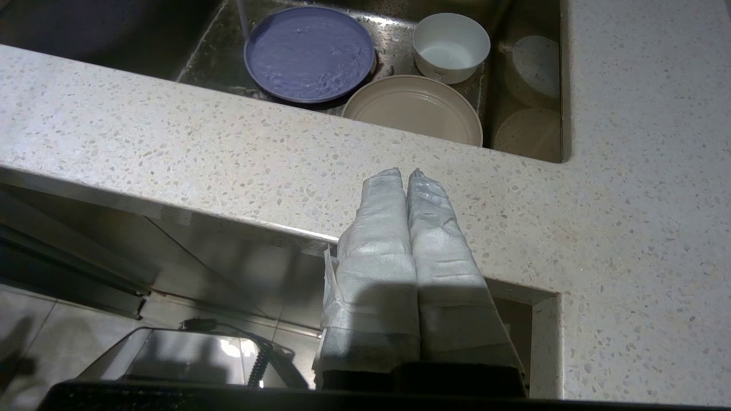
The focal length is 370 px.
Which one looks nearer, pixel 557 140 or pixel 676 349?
pixel 676 349

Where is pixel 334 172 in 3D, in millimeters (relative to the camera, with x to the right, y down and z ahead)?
(-22, -23, 253)

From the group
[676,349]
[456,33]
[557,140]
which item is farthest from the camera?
[456,33]

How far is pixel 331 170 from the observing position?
0.832ft

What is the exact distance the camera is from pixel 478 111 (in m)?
0.557

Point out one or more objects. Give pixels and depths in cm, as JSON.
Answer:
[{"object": "lilac plate", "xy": [309, 53], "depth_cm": 57.2}, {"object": "small white bowl", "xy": [452, 47], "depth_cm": 60.0}, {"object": "cream plate", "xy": [414, 108], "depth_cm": 54.5}, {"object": "speckled counter", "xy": [645, 229], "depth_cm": 24.4}]

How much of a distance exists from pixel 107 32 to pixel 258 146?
0.327 meters

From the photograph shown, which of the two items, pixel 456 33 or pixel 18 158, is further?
pixel 456 33

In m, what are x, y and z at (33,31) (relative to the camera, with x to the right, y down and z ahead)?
(-0.321, -0.168, 0.350)

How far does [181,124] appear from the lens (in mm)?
266

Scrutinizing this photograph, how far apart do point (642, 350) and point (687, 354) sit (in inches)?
1.04

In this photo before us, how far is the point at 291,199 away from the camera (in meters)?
0.242

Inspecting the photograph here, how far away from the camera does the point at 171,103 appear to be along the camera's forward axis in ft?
0.899

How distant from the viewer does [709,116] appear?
0.293m

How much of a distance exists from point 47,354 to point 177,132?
41.01 inches

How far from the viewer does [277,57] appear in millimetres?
565

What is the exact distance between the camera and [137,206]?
25.3cm

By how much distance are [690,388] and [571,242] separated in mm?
98
